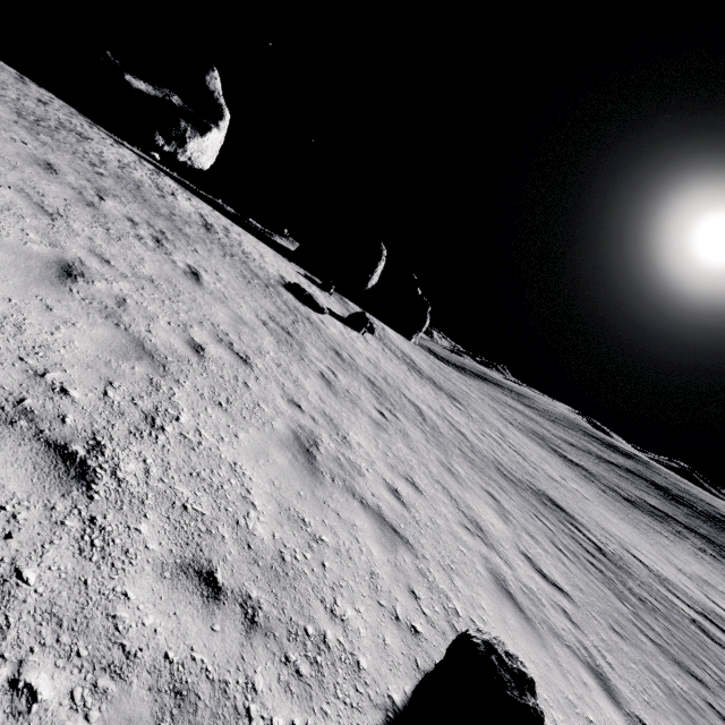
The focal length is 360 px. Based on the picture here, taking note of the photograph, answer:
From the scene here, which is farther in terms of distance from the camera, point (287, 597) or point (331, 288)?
point (331, 288)

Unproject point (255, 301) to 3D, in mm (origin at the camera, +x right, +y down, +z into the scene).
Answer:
(-3320, -1880, 11242)

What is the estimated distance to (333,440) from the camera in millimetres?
6566

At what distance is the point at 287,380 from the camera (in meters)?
7.52

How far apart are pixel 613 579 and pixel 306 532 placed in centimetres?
1226

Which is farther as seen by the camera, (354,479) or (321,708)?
(354,479)

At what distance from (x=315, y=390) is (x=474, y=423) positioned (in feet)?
59.0

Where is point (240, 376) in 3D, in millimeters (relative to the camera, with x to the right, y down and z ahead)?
(-2062, 240, 6137)

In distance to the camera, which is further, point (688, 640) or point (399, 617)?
point (688, 640)

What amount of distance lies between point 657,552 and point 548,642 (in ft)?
68.5

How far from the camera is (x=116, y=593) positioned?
2277 millimetres

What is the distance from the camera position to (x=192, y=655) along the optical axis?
228 centimetres

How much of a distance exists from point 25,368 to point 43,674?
2.52 meters

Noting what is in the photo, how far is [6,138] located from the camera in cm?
812

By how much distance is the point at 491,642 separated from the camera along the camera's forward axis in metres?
3.26

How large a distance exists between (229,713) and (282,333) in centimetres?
885

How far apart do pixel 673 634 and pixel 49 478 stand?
1481cm

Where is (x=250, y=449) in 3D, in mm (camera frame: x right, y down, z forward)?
(-1409, 1094, 4578)

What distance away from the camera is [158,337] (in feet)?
17.5

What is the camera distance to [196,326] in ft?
21.6

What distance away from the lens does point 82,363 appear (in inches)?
149

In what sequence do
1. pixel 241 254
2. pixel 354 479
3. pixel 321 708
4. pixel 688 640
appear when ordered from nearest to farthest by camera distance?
pixel 321 708
pixel 354 479
pixel 688 640
pixel 241 254

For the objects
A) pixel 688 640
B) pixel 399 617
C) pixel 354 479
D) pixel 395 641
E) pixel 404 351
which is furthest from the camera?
pixel 404 351
